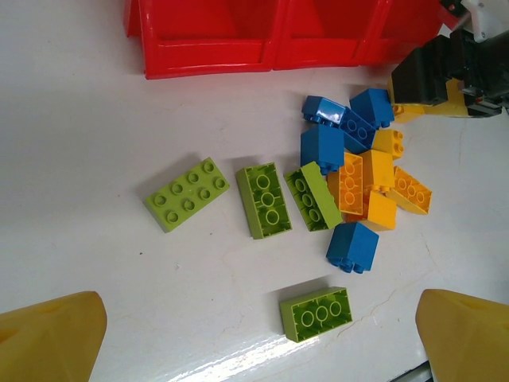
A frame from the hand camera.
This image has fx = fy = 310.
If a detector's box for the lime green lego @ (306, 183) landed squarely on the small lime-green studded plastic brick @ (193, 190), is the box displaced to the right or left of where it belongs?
left
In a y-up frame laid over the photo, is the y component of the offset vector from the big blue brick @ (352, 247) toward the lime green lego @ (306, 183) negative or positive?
positive
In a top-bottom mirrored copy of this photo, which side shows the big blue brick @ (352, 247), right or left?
right
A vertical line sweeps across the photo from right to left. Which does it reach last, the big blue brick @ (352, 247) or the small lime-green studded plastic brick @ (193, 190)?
the small lime-green studded plastic brick
